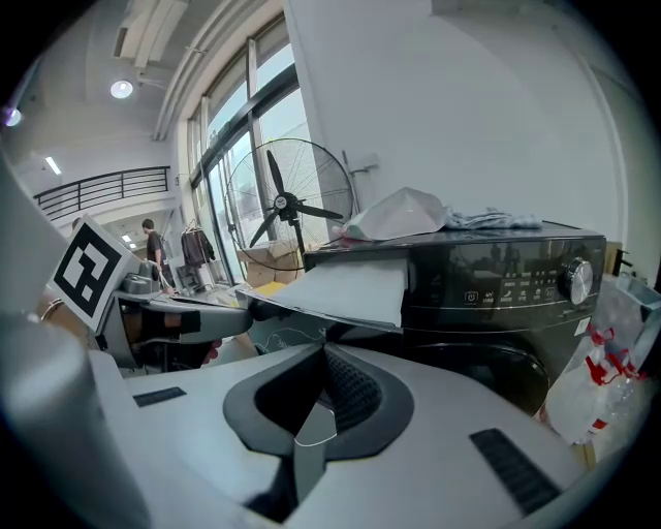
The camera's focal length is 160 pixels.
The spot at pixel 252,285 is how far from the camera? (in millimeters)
1433
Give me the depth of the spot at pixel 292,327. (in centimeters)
12.9
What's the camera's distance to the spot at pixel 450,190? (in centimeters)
63.9
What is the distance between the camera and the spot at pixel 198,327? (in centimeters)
10.6
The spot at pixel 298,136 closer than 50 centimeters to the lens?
No.
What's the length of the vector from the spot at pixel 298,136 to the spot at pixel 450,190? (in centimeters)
138.9
